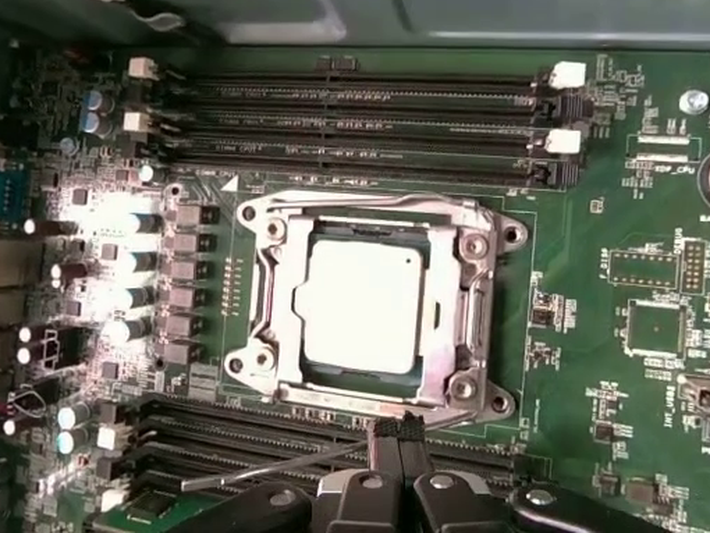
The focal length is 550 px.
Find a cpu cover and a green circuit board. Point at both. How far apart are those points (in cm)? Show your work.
Cpu cover: at (469, 298), depth ≈ 17.9 cm
Green circuit board: at (636, 215), depth ≈ 17.4 cm
Gap across the image ≈ 5.9 cm
Depth gap = 17.9 − 17.4 = 0.5 cm
Total distance = √(gap across the image² + depth gap²) = √(5.9² + 0.5²) = 5.9 cm
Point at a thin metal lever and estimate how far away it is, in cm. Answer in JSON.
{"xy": [277, 465], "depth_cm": 18.9}
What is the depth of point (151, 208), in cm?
21.4
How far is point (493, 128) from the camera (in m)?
0.185
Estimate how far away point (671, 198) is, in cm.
17.2
